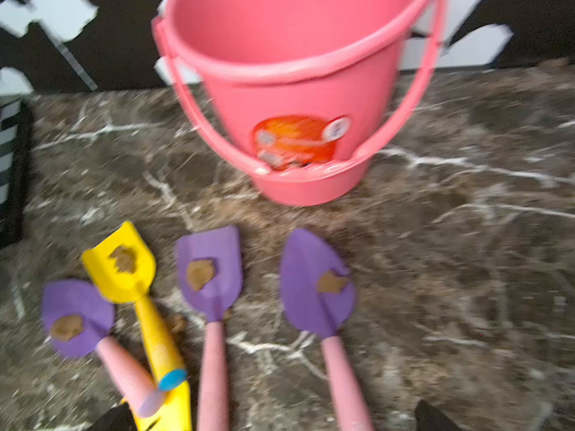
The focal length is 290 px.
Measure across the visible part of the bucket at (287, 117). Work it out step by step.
True size ≈ 20.9 cm
Opposite edges: (177, 95), (421, 95)
Apparent size = 421 − 177 = 244 px
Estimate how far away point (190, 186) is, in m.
0.397
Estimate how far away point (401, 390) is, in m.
0.255
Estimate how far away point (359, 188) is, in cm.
34.8
